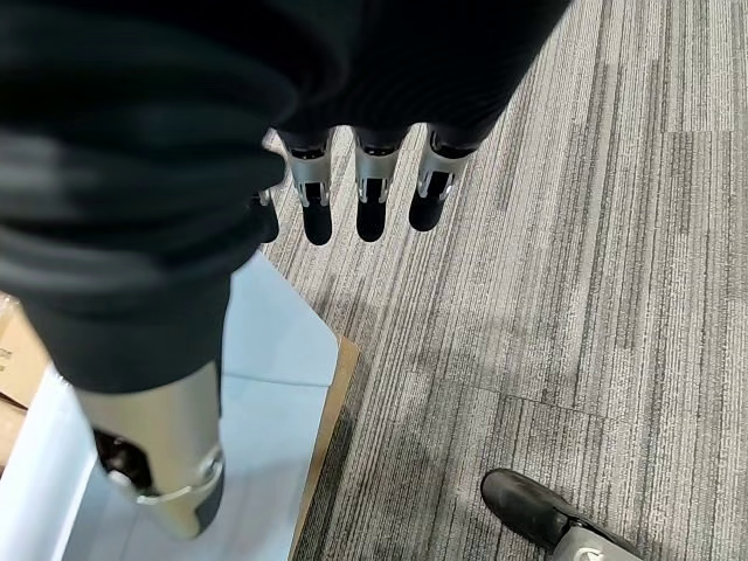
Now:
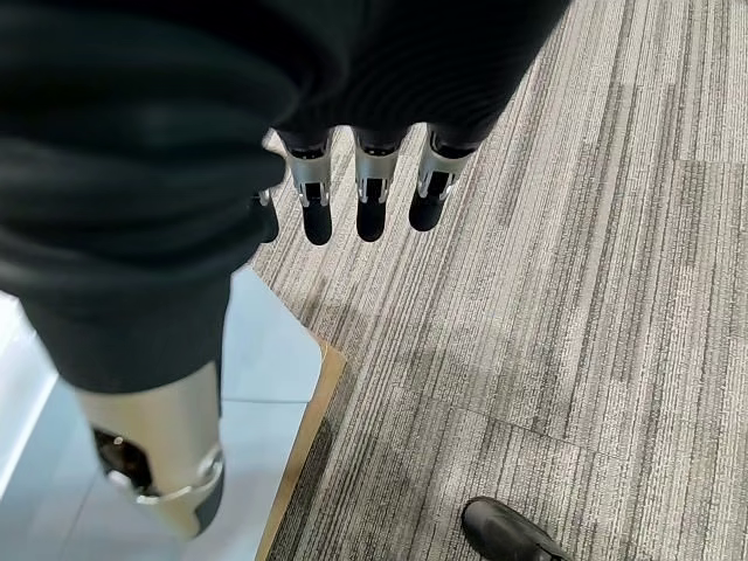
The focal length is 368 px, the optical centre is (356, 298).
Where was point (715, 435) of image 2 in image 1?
[719, 393]
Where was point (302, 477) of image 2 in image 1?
[326, 463]
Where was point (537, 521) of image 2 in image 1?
[553, 487]
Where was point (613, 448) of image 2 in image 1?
[621, 412]
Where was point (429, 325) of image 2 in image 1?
[436, 311]
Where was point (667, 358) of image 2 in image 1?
[668, 323]
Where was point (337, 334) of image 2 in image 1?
[348, 327]
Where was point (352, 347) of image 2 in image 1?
[364, 338]
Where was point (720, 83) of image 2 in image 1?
[702, 55]
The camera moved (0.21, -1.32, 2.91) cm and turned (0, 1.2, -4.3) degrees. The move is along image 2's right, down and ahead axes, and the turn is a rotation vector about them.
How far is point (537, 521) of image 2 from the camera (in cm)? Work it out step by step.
Same point in image 1: (553, 487)
Lens distortion: small
Corrected for the turn = (553, 487) rotated by (0, -1.2, 4.3) degrees = (529, 499)
Parallax in y = 499 − 521 = -22 px
Pixels from centre = 499 − 298 = 201 px
Depth = (focal length × move down − pixels from centre × move ahead) ÷ parallax = (368 × (-1.32) − 201 × 2.91) ÷ (-22) = (-485.76 − 584.91) ÷ (-22) = -1070.67 ÷ (-22) = 48.7 cm
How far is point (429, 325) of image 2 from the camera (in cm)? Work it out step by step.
Same point in image 1: (436, 311)
Lens distortion: small
Corrected for the turn = (436, 311) rotated by (0, -1.2, 4.3) degrees = (427, 317)
Parallax in y = 317 − 325 = -8 px, too small to triangulate
Depth ≈ 60.6 cm
